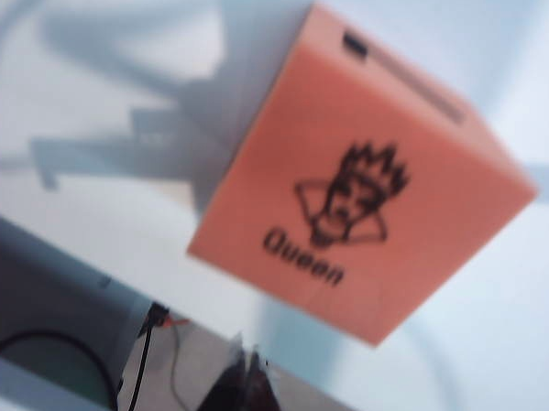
The camera sees the spot at (480,5) at a depth of 10.4 centimeters.
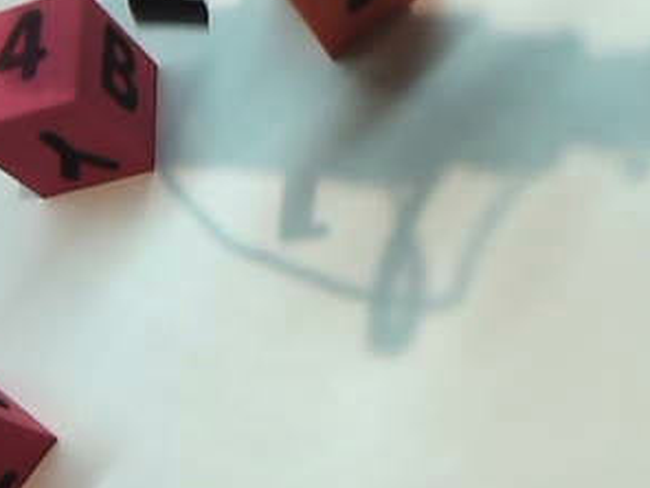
The camera sees the spot at (416,440) at a depth of 30.9 centimeters.
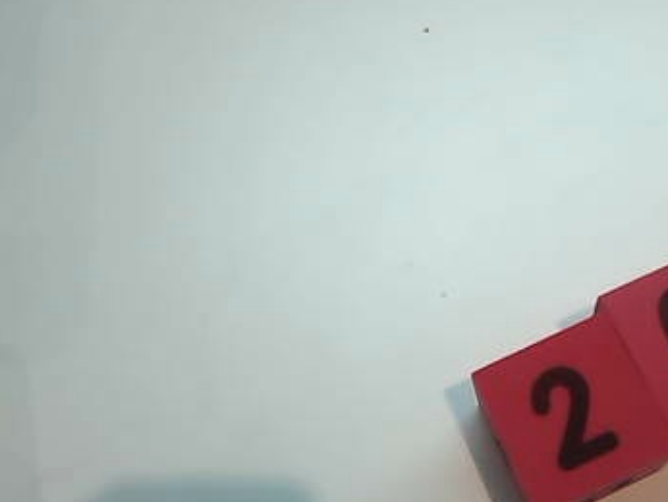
The camera sees the spot at (512,462) at a depth of 27.8 centimeters.
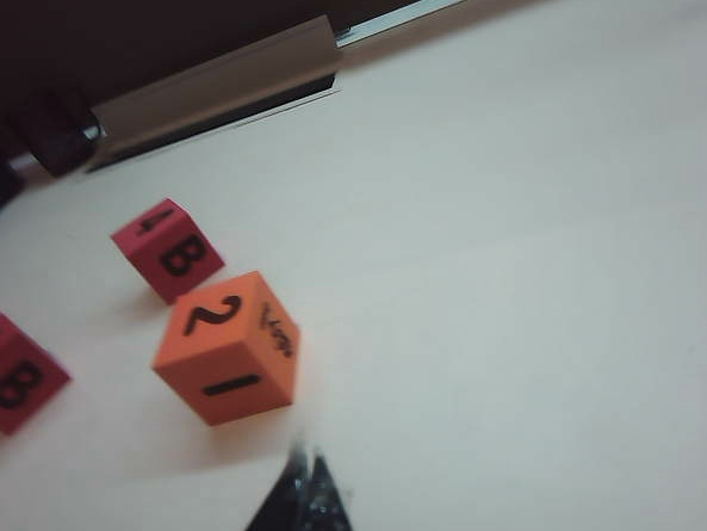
The camera sees the spot at (57,12) at a depth of 70.7 centimeters.
